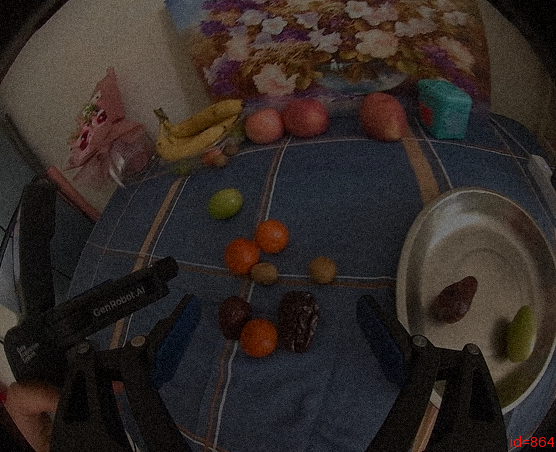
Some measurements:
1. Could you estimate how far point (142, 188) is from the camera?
Roughly 47.8 cm from the viewpoint.
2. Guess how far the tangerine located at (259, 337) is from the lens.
Close to 17.1 cm.
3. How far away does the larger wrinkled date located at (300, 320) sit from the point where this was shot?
Estimated at 17.0 cm.
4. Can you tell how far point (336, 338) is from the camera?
Its depth is about 17.2 cm.
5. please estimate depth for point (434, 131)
The camera is 24.0 cm from point (434, 131).
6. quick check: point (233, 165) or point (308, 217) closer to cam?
Point (308, 217) is nearer the lens.
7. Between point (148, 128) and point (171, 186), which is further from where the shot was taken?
My answer is point (148, 128).
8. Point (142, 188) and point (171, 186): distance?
It comes to 15.0 cm.
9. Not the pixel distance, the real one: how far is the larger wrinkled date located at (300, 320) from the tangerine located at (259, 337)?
3.9 cm
